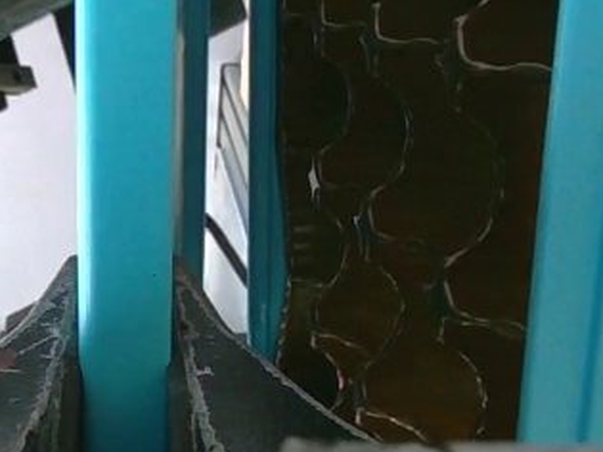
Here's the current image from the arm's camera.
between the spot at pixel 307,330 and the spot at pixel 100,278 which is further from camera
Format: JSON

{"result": "spot at pixel 307,330"}

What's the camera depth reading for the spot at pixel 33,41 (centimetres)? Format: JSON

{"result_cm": 61.3}

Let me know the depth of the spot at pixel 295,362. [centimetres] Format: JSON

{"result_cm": 28.1}

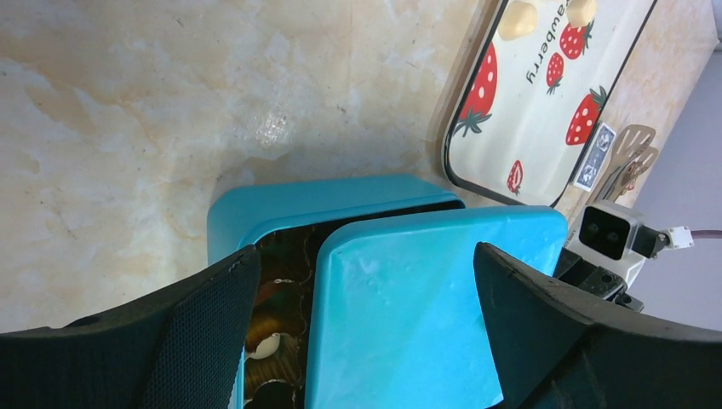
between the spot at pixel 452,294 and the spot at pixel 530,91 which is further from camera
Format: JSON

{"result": "spot at pixel 530,91"}

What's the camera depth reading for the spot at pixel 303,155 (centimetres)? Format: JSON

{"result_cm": 25.6}

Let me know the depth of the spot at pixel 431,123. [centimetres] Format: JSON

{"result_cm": 31.8}

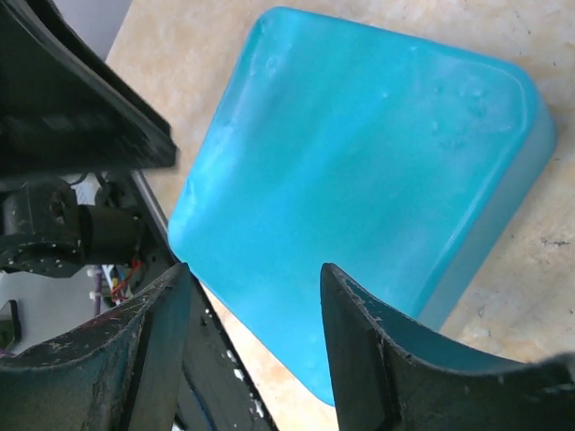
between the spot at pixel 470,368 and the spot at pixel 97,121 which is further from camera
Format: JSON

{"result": "spot at pixel 97,121"}

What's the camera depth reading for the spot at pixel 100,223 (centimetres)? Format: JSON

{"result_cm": 39.0}

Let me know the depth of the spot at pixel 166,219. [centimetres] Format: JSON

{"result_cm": 42.1}

